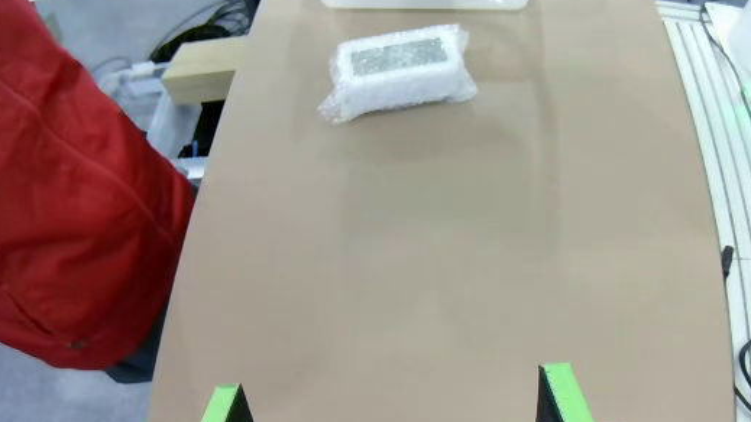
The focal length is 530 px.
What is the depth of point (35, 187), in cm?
48.4
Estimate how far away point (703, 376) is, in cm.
44.5
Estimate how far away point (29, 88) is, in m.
0.460
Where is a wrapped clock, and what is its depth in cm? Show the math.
Pixel: (401, 72)
Edges: (333, 83), (464, 60)
Apparent size = √((464 - 333)² + (83 - 60)²) = 133 px
True size ≈ 15.3 cm
Distance = focal length × true size / apparent size = 530 × 15.3 / 133 = 61.0 cm
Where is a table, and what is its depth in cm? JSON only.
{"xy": [471, 292], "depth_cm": 51.2}
